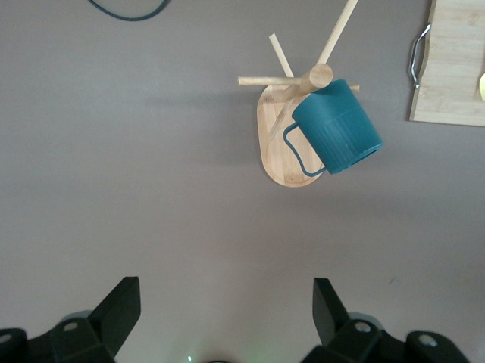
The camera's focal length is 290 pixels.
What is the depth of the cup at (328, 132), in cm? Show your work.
Real span ≈ 9.8 cm
Edge pixels: (307, 97), (349, 166)
Span in the image = √((349 − 307)² + (166 − 97)²) = 81 px
Distance = focal length × real span / span in the image = 290 × 9.8 / 81 = 35.1 cm
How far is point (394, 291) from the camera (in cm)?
67.8
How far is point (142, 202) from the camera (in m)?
0.639
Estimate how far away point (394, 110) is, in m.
0.590
